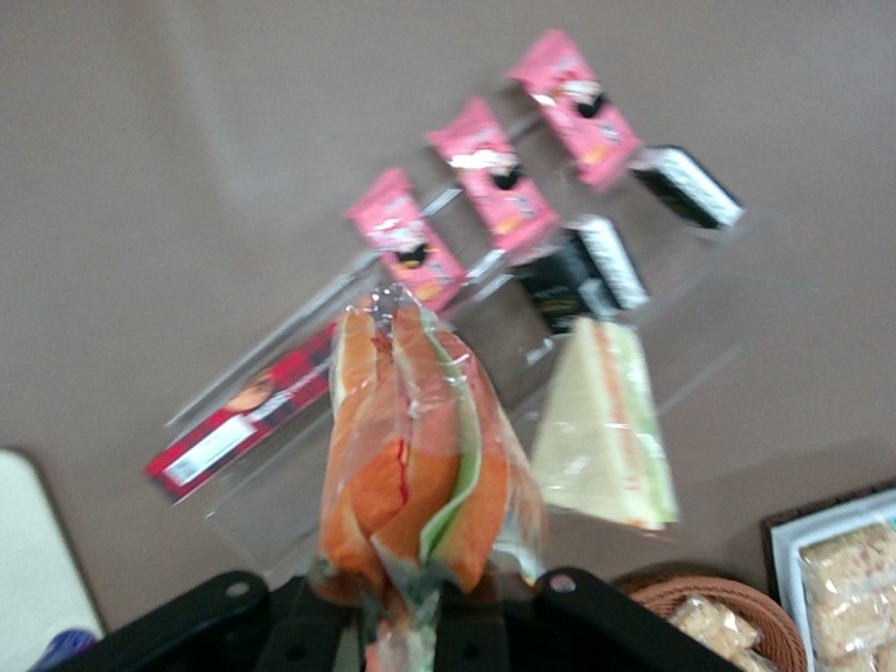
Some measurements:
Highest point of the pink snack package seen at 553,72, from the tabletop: 7 cm
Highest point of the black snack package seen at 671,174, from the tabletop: 15 cm
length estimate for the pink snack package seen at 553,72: 14 cm
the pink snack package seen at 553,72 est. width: 5 cm
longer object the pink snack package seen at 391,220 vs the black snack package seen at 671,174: the pink snack package
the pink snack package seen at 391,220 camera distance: 46 cm
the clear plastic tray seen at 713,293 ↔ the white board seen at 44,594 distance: 77 cm
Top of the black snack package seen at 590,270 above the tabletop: 15 cm
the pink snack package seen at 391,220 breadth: 5 cm
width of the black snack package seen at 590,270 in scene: 8 cm
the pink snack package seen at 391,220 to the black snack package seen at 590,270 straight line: 17 cm
